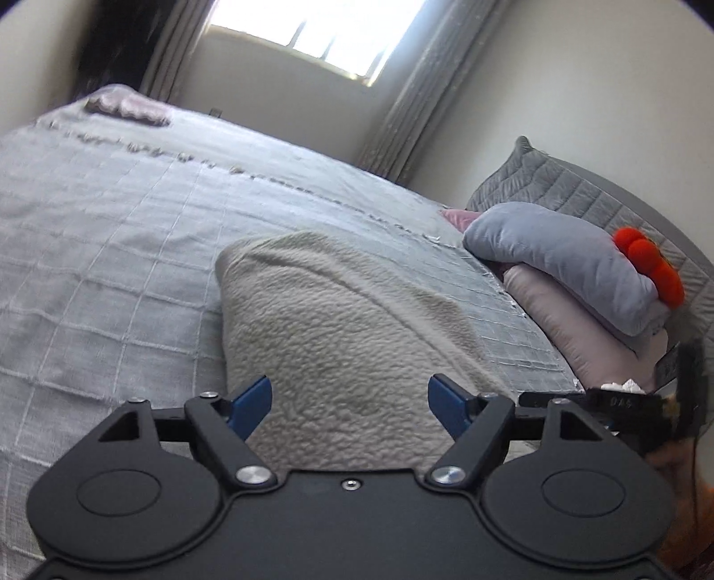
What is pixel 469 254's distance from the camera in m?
1.090

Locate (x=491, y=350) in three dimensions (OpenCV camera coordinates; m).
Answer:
(0.251, 0.086, 0.541)

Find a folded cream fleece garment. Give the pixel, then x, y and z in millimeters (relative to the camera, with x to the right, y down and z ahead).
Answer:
(338, 321), at (-6, 13, 202)

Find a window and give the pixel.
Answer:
(312, 35)

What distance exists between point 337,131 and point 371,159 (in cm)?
34.3

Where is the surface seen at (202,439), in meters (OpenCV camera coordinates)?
(-0.037, 0.035, 0.073)

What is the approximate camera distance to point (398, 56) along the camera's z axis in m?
2.003

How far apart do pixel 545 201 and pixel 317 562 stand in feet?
5.933

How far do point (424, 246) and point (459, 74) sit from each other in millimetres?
2180

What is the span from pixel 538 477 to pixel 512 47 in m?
2.892

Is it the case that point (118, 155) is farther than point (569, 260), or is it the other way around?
point (569, 260)

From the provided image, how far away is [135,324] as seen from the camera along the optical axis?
23.0 centimetres

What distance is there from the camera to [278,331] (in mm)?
195

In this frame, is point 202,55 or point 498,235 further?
point 202,55

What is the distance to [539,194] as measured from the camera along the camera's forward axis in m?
1.467

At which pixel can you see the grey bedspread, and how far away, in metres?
[111,232], 0.299 metres

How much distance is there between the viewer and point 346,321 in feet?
0.672

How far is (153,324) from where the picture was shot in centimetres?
24.1

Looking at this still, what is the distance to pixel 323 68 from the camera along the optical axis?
1.957 metres

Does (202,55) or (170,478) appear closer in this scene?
(170,478)
